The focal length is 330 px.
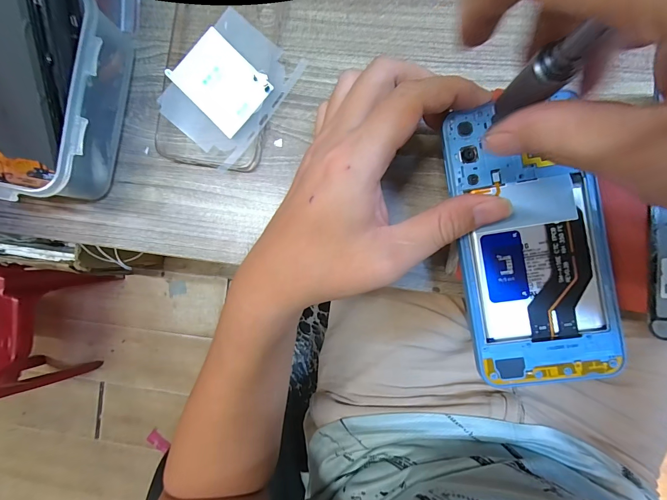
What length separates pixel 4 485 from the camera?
3.506 feet

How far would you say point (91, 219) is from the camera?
257 mm

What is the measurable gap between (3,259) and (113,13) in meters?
0.764

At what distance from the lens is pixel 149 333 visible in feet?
3.493

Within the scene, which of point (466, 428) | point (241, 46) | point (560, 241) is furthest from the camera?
point (466, 428)

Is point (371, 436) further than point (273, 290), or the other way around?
point (371, 436)

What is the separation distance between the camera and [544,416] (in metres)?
0.345

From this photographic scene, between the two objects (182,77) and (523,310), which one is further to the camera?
(182,77)

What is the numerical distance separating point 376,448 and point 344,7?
397 millimetres

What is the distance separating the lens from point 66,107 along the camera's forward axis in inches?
8.12

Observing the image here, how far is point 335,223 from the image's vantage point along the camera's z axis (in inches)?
6.67

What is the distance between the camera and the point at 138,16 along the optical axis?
25.4 centimetres

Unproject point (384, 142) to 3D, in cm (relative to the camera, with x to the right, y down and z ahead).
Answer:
(2.5, -5.2, 15.9)

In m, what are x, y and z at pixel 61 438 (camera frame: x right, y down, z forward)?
(-0.896, 0.623, 1.076)

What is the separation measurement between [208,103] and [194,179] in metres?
0.057

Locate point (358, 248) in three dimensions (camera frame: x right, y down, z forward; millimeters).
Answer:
(13, -1, 169)

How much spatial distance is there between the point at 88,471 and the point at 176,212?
1.200 metres

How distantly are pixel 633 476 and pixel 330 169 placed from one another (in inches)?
17.56

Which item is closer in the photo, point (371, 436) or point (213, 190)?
point (213, 190)

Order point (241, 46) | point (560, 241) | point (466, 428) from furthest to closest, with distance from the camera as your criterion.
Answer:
1. point (466, 428)
2. point (241, 46)
3. point (560, 241)

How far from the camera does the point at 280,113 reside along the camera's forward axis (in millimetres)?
245

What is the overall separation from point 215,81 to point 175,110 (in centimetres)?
3.6

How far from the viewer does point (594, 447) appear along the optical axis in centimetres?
33.2
